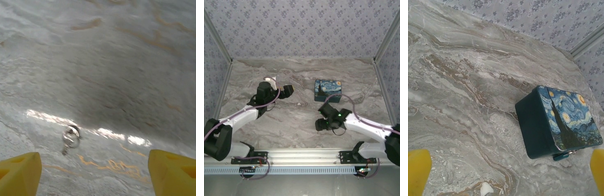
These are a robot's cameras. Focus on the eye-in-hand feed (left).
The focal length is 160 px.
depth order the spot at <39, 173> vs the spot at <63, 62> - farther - The spot at <63, 62>.
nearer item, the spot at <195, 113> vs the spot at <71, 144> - The spot at <195, 113>.
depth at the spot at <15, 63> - 13.8 cm.
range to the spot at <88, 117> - 13.6 cm.
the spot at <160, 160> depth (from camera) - 8.0 cm.
